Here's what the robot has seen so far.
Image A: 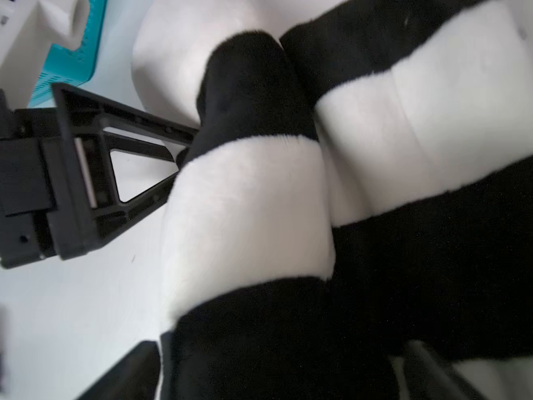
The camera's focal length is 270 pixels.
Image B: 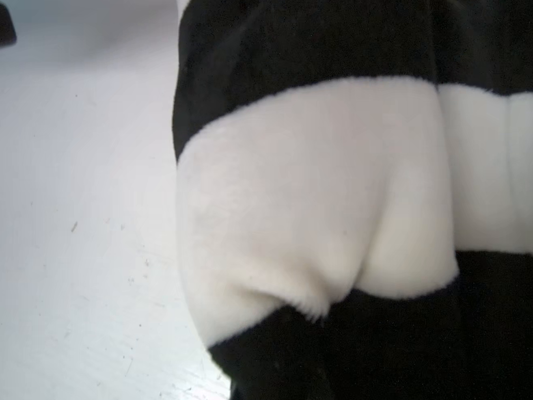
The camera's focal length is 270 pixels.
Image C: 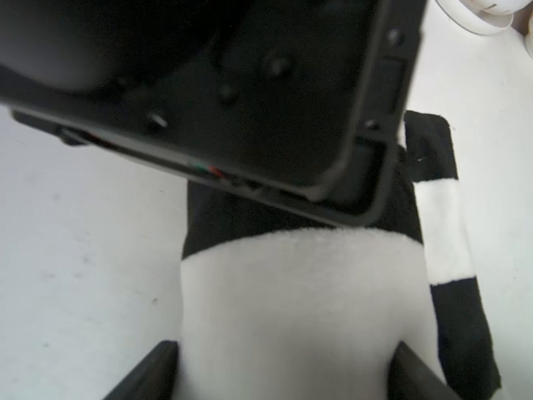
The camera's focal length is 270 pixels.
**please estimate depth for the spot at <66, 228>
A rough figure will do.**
0.13 m.

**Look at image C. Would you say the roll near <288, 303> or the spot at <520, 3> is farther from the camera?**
The spot at <520, 3>.

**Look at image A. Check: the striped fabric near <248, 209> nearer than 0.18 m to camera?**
Yes.

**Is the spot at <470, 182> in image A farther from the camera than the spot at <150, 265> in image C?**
No.

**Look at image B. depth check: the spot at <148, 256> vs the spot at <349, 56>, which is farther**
The spot at <148, 256>.

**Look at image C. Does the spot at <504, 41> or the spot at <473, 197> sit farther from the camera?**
The spot at <504, 41>.

